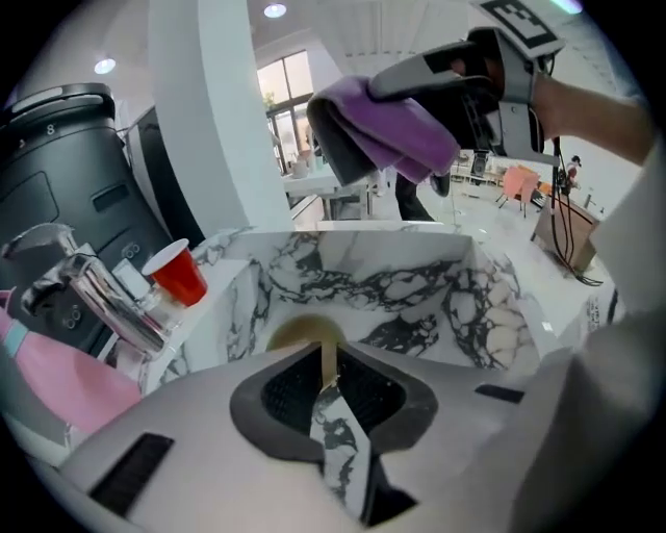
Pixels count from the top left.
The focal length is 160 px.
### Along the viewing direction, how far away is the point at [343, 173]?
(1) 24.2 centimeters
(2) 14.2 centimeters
(2) 14.2 centimeters

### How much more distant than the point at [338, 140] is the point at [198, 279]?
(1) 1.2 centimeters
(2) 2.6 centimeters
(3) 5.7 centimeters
(3) 5.7 centimeters

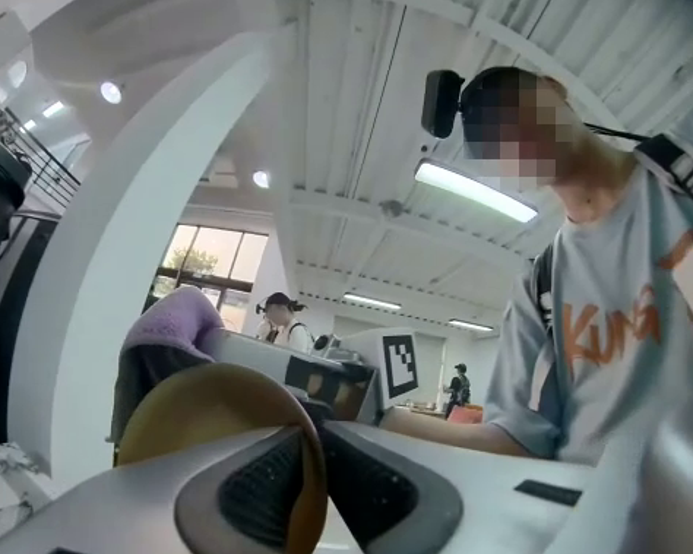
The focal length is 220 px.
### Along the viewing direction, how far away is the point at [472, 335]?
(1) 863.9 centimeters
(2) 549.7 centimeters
(2) 549.7 centimeters

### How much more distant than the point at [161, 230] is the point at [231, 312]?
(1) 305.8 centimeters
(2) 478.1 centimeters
(2) 478.1 centimeters

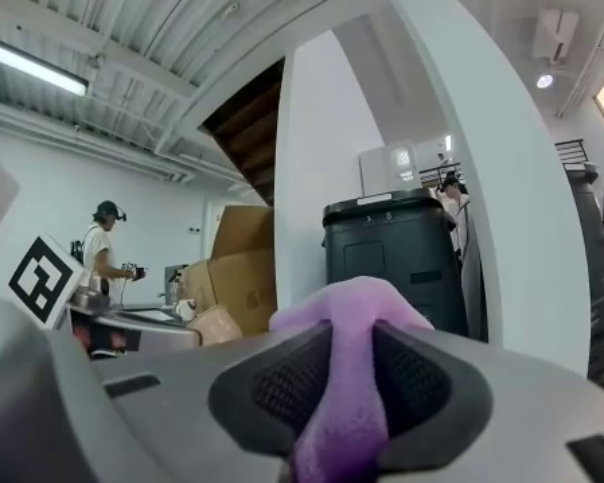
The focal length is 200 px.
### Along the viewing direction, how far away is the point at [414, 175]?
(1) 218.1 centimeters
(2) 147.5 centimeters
(2) 147.5 centimeters

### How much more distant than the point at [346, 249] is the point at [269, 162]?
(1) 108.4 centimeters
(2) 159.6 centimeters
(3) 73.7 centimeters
(2) 159.6 centimeters

